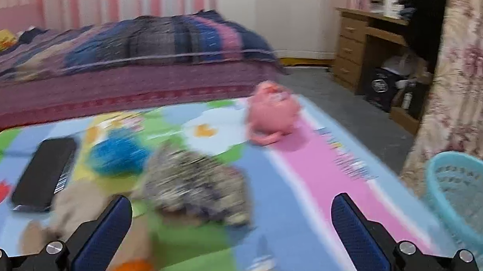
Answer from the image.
For someone facing the lens head-on, which arm, right or left, could reach the black phone without crossing their body?
Answer:
Right.
Is there more horizontal room between the black phone and the right edge of the photo than between it and the left edge?
Answer:
Yes.
